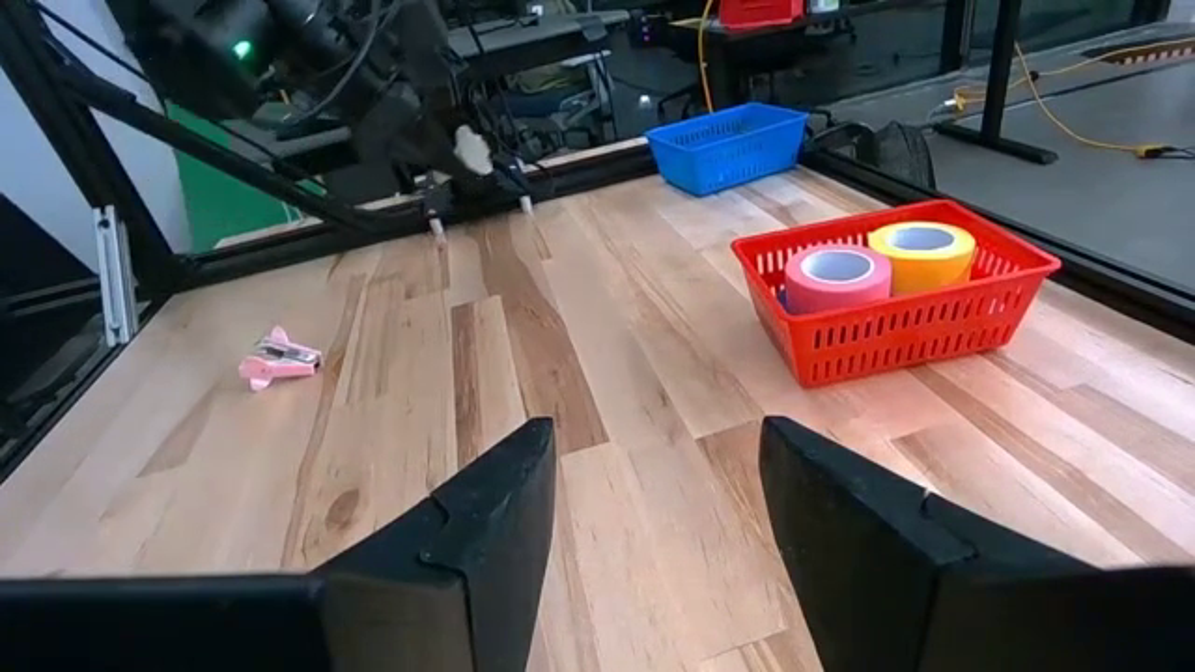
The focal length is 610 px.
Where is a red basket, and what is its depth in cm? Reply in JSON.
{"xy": [844, 344], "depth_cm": 33.9}
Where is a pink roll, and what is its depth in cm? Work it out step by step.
Position in the image: (835, 273)
Endpoints: (787, 279), (891, 279)
Size in the image = 891 - 787 = 104 px
True size ≈ 5.6 cm
Distance from the camera = focal length * true size / size in the image = 610 * 5.6 / 104 = 32.8 cm
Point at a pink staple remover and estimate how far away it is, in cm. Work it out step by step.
Position in the image: (281, 357)
Endpoints: (253, 390), (297, 346)
Size in the image = sqrt((297 - 253)^2 + (390 - 346)^2) = 62 px
True size ≈ 4.6 cm
Distance from the camera = focal length * true size / size in the image = 610 * 4.6 / 62 = 45.3 cm
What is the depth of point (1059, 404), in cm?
31.1
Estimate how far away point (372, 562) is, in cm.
6.0
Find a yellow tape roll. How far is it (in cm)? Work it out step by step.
Position in the image: (927, 249)
Endpoints: (890, 260), (973, 246)
Size in the image = sqrt((973 - 890)^2 + (260 - 246)^2) = 84 px
True size ≈ 4.8 cm
Distance from the camera = focal length * true size / size in the image = 610 * 4.8 / 84 = 34.9 cm
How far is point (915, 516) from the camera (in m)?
0.07
